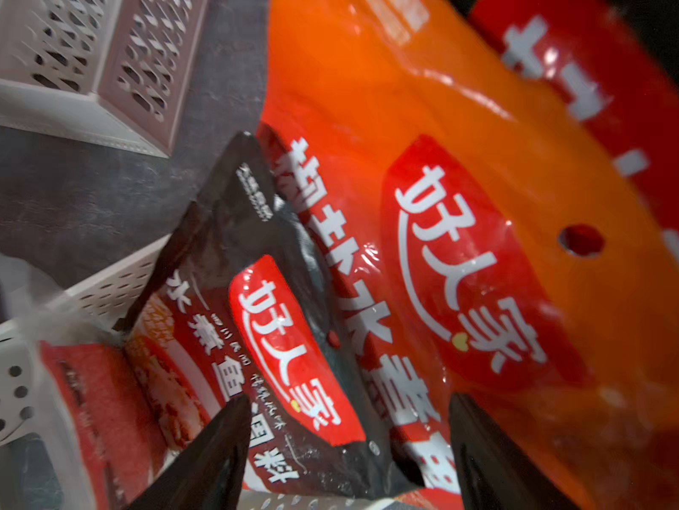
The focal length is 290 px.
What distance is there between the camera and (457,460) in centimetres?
8.7

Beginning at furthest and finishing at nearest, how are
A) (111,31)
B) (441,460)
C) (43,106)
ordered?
(43,106) > (111,31) > (441,460)

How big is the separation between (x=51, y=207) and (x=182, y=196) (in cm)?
12.5

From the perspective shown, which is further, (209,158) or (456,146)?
(209,158)

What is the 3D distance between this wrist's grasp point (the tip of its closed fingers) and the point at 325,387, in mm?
34

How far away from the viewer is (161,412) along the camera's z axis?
0.214 metres

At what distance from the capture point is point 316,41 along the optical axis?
8.6 centimetres

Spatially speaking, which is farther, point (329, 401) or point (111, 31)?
point (111, 31)

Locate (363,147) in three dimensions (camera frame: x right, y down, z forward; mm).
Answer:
(8, -33, 94)

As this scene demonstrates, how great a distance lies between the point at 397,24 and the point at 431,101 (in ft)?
0.063

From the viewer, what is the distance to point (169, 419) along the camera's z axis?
210 millimetres

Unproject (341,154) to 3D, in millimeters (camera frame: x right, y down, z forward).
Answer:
(1, -33, 100)

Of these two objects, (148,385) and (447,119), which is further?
(148,385)

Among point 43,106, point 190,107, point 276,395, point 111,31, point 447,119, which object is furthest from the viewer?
point 190,107

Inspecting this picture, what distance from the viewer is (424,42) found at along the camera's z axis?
68mm

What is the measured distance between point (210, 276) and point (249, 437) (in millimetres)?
81

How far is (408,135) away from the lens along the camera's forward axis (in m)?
0.083

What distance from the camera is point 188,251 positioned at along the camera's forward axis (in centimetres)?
16.2

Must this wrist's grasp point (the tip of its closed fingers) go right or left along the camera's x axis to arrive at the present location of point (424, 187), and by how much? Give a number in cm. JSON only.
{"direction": "right", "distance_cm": 2.3}

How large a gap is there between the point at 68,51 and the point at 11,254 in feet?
0.628

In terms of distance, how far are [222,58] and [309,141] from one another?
0.261m

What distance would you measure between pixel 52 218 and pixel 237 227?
0.889 feet

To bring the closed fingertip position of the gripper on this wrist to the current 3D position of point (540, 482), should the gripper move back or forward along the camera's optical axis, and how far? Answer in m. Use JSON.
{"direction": "back", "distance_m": 0.034}

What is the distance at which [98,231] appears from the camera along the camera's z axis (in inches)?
10.96

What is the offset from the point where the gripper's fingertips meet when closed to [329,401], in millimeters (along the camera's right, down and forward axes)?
(-7, 12, 33)

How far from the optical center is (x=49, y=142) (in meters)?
0.286

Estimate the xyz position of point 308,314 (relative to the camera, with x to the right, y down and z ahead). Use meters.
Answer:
(-0.013, 0.023, 0.123)
